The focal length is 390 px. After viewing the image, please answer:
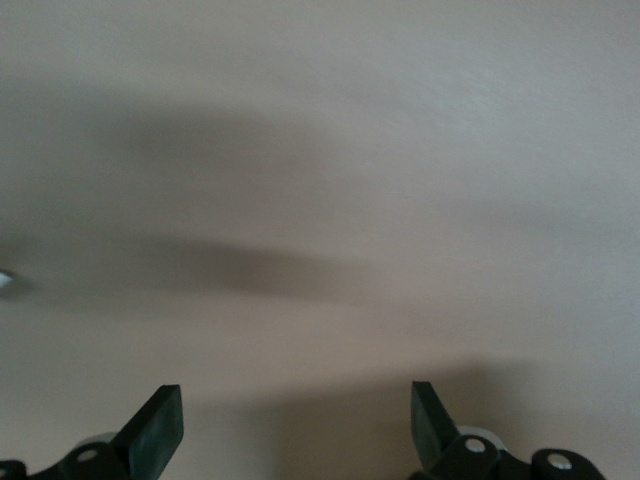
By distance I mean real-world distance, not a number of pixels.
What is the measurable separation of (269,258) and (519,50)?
8.05 inches

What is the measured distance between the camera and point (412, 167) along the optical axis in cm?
25.2

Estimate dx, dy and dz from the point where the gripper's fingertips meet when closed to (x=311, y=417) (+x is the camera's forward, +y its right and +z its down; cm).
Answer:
(14.7, 0.1, 7.7)

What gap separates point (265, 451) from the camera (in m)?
0.32

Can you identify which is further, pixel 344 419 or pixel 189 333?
pixel 344 419

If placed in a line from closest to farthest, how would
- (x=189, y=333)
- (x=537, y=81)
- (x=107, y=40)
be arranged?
(x=107, y=40) → (x=537, y=81) → (x=189, y=333)

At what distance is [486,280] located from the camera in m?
0.28

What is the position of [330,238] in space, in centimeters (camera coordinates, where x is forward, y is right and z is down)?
(26.4, 0.5, -0.4)

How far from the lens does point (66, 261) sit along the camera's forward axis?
10.12 inches

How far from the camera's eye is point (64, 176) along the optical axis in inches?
9.45

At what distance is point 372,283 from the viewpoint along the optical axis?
0.28 metres

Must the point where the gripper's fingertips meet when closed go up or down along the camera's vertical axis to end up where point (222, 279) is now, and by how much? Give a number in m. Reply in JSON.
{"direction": "up", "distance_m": 0.038}

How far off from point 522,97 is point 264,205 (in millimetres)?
178

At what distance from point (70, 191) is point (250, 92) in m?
0.13

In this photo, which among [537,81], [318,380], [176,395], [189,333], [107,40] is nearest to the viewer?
[176,395]

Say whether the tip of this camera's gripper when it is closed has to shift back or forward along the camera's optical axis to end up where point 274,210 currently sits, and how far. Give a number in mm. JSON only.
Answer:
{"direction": "forward", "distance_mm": 91}

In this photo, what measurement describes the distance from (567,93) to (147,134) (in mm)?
264

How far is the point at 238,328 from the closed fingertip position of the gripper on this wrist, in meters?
0.13

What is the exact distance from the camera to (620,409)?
0.33 meters

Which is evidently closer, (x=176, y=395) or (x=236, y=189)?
(x=176, y=395)

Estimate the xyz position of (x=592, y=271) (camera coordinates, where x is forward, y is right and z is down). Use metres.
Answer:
(0.286, 0.200, 0.020)

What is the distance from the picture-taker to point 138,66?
0.22 m

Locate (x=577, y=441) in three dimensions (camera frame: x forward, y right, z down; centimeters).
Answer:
(33.8, 22.4, 17.4)

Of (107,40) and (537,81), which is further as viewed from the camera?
(537,81)

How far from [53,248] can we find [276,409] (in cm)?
19.8

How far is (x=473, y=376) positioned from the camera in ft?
1.01

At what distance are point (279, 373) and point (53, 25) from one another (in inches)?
10.34
